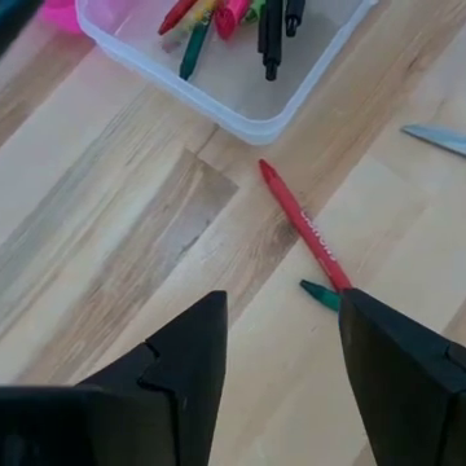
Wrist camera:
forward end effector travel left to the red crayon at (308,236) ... 115mm.
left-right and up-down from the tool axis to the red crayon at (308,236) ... 22mm to the right, 21mm down.
